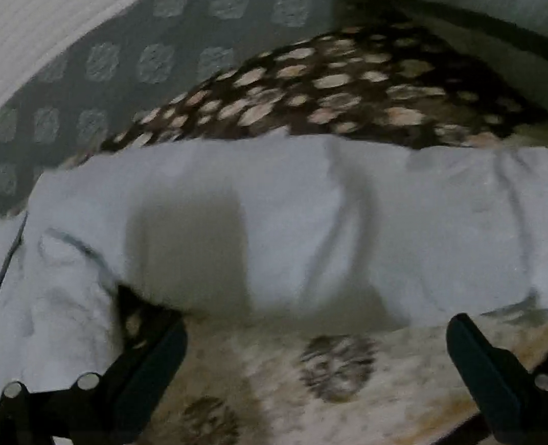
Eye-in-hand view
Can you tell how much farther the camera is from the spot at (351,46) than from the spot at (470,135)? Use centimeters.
18.4 cm.
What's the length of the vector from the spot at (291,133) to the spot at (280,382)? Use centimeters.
25.2 cm.
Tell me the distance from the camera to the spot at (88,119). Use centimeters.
50.8 cm.
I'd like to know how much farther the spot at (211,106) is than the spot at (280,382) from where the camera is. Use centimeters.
26.5 cm.
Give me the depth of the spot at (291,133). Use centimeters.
33.5 cm.
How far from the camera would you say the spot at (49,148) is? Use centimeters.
51.2 cm.
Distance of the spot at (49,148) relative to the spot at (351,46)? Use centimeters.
60.4 cm.
